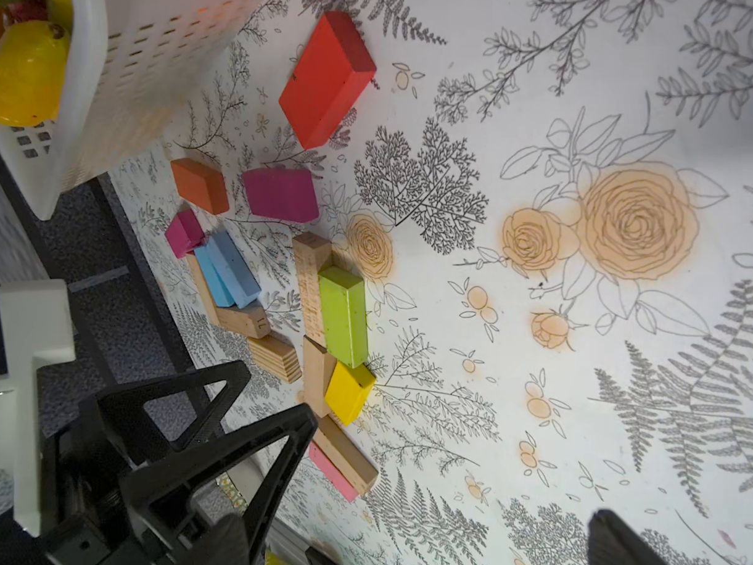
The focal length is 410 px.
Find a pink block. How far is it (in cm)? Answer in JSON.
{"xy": [281, 195], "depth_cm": 26.6}
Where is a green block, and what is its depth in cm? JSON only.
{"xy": [343, 290], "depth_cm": 26.2}
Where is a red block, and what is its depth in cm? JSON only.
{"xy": [335, 69], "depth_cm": 19.6}
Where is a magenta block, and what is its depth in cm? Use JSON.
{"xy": [182, 233], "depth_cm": 40.4}
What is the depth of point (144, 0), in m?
0.155
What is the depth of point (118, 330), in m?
0.596
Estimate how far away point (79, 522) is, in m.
0.154
